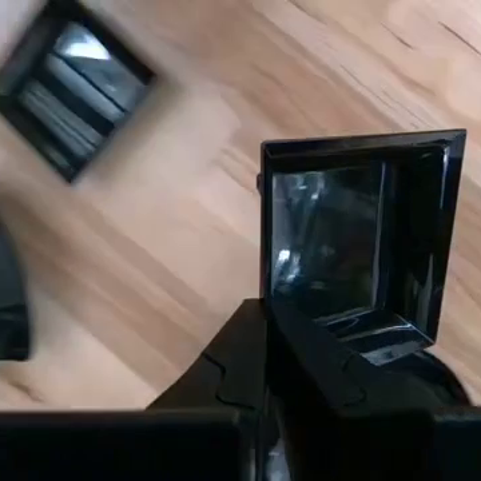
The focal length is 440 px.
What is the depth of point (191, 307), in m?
0.197
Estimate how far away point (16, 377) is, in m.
0.225
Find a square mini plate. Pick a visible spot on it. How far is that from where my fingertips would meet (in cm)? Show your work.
Where the fingertips would meet: pixel (269, 313), depth ≈ 10.9 cm
Square mini plate: pixel (67, 91), depth ≈ 19.0 cm
Ahead = object depth - fingertip depth = 19.0 - 10.9 = 8.1 cm
Right of the fingertips ≈ -8.1 cm
Down from the fingertips ≈ -8.4 cm
Total distance = sqrt(ahead^2 + right^2 + down^2) = sqrt(8.1^2 + (-8.1)^2 + (-8.4)^2) = 14.2 cm
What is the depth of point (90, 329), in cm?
21.1
